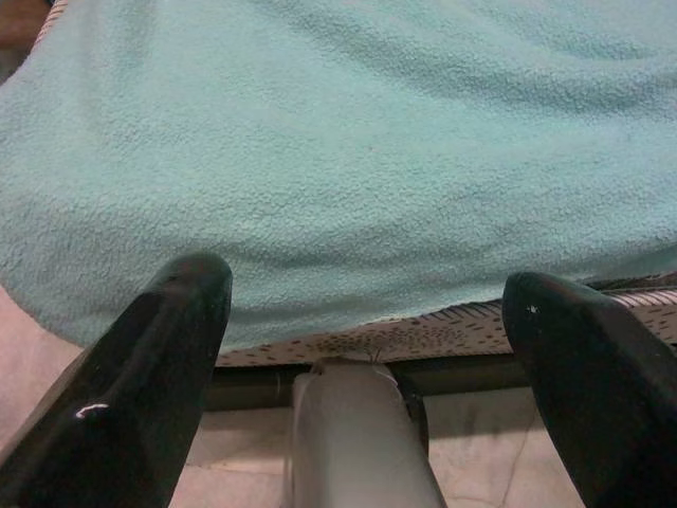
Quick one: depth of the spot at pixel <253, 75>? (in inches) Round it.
~8 in
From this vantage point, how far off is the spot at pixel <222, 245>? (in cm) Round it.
~17 cm
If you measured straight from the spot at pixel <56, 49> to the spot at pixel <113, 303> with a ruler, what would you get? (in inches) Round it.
~5 in
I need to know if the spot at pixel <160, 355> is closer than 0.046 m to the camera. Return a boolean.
false
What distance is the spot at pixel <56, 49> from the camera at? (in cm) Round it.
~20 cm
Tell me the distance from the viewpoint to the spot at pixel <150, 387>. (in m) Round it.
~0.06 m
